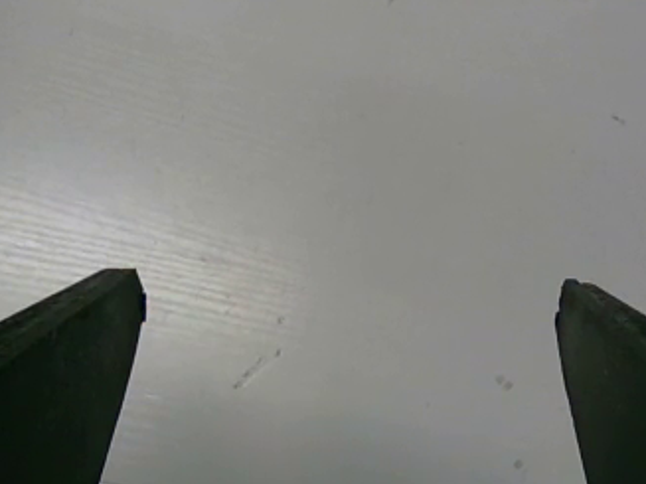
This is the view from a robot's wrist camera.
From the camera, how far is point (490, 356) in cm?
39.5 cm
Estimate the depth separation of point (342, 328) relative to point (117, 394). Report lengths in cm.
24.3 cm
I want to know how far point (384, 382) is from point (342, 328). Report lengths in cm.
3.3 cm
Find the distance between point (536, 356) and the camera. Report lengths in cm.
39.7 cm
